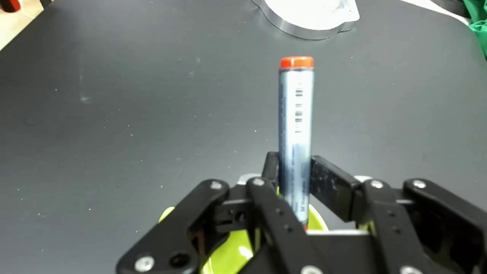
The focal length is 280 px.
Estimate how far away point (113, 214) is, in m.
0.259
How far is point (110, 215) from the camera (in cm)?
25.8
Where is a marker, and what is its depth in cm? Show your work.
Location: (296, 71)
Endpoints: (279, 142), (310, 142)
Size in pixels = 310 - 279 = 31 px
True size ~ 1.7 cm
Distance from the camera = focal length * true size / size in pixels = 280 * 1.7 / 31 = 15.4 cm
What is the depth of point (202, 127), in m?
0.325
